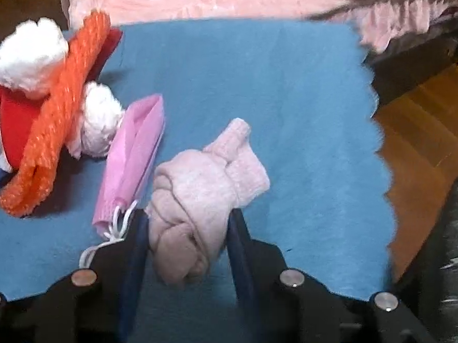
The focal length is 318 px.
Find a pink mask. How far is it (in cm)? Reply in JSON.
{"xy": [133, 155], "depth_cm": 18.7}
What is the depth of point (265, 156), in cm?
21.2
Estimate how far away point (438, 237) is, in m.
0.13
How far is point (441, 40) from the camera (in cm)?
83.7
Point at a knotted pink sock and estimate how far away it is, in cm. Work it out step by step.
Location: (201, 201)
Endpoints: (157, 167), (227, 218)
Size in pixels = √((227 − 157)² + (218 − 167)²) = 87 px
True size ≈ 3.4 cm
Depth = focal length × true size / size in pixels = 318 × 3.4 / 87 = 12.4 cm
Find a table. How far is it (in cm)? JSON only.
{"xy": [290, 92], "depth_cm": 25.5}
